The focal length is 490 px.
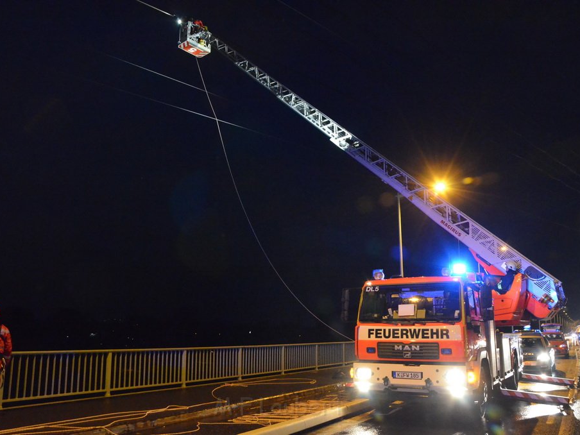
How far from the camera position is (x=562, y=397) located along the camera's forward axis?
34.6ft

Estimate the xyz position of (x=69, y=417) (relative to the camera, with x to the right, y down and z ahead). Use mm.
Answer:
(-3821, 3464, 8369)

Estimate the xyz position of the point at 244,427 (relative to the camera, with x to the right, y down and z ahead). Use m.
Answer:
(-0.77, 3.58, 8.29)

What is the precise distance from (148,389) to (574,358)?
2885 cm

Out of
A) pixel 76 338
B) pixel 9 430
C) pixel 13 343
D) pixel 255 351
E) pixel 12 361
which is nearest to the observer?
pixel 9 430

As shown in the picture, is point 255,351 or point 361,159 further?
point 361,159

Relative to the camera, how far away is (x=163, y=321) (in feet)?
212

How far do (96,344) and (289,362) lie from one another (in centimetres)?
3719

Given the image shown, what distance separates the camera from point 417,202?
2591 cm

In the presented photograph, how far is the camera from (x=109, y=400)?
10.3 m

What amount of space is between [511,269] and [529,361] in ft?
14.5

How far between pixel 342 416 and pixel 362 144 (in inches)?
804

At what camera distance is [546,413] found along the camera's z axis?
413 inches

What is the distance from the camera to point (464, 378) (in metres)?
8.68

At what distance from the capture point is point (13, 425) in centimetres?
767

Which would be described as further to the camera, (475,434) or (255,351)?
(255,351)

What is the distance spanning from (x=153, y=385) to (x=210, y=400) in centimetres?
198

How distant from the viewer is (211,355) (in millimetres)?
13540

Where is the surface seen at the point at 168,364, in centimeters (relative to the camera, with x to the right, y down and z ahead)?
(-307, 370, 1225)

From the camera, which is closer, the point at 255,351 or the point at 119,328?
the point at 255,351

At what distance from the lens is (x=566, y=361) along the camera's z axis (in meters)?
28.1

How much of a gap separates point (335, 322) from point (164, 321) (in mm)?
22971

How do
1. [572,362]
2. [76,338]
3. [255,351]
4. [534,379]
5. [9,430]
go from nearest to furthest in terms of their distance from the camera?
[9,430] < [534,379] < [255,351] < [572,362] < [76,338]
